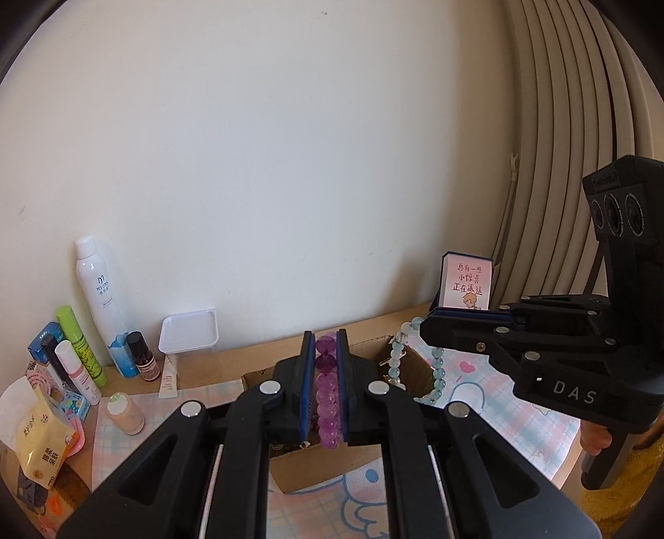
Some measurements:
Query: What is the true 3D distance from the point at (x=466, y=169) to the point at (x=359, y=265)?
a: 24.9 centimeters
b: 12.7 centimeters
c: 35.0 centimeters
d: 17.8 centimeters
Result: c
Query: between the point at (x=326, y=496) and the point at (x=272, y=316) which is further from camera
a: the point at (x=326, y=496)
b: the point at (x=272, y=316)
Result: b
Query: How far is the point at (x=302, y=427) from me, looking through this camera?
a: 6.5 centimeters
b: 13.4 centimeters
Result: a
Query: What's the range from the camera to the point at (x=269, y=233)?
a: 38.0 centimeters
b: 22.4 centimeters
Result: a
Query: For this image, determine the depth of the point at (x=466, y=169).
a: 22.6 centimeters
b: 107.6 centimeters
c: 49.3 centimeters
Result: c
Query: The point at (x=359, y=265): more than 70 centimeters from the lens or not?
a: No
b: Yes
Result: a
